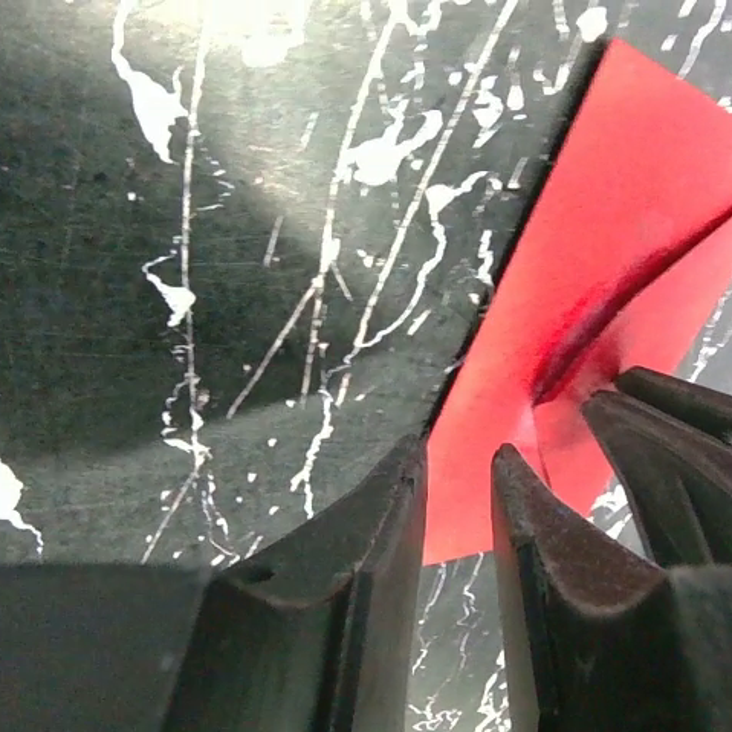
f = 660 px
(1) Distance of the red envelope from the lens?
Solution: 18.4 cm
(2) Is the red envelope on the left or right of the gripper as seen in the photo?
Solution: right
